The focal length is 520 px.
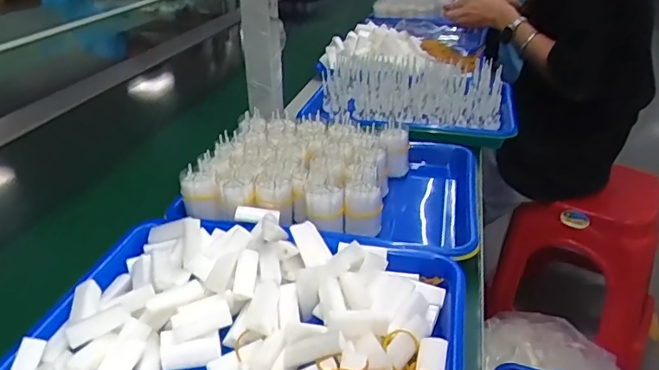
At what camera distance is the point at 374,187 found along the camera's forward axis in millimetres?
537

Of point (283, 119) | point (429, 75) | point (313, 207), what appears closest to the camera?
point (313, 207)

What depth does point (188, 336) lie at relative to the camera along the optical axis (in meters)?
0.41

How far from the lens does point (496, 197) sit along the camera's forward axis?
1.33 m

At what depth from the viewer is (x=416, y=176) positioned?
0.73 m

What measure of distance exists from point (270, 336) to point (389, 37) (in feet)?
2.83

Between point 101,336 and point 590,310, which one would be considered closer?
point 101,336

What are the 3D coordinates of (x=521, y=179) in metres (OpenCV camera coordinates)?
(0.590, -0.017, 1.600)

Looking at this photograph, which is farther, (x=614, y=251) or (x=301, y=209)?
(x=614, y=251)

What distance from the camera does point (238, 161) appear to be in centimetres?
58.9

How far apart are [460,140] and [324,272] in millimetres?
406

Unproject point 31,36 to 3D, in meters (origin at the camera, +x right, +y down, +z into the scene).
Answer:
(-1.415, -0.705, 2.481)

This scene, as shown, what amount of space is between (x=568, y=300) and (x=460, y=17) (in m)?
0.96

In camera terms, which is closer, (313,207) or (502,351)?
(313,207)

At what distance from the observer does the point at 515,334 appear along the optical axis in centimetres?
113.0

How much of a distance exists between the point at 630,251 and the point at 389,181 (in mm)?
782

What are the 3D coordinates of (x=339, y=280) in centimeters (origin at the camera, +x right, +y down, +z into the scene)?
(0.9, 8.4, 45.8)

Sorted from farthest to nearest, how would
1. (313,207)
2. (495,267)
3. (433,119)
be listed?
(495,267) > (433,119) > (313,207)

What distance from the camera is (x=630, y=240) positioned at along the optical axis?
115.5 cm

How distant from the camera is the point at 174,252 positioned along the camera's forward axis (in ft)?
1.62

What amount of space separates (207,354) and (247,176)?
0.664 feet

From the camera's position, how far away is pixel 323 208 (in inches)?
21.18

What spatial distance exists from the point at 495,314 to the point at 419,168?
698 mm
